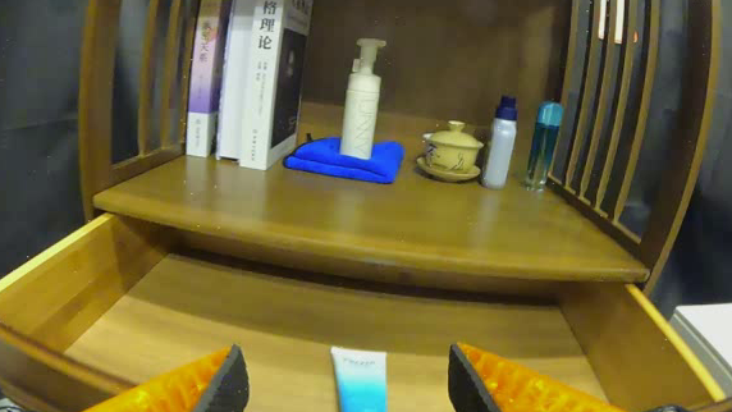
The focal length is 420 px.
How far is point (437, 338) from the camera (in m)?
0.360
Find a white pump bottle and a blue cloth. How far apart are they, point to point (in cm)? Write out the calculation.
White pump bottle: at (360, 119), depth ≈ 53.8 cm
Blue cloth: at (314, 158), depth ≈ 51.9 cm
Offset across the image ≈ 8.2 cm
Depth offset = 53.8 − 51.9 = 1.9 cm
Distance = √(offset across the image² + depth offset²) = √(8.2² + 1.9²) = 8.4 cm
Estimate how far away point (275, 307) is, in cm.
39.0
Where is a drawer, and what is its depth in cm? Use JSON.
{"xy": [120, 302], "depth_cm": 35.2}
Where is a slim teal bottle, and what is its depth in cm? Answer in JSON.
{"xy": [547, 123], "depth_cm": 52.2}
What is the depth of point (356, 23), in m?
0.603
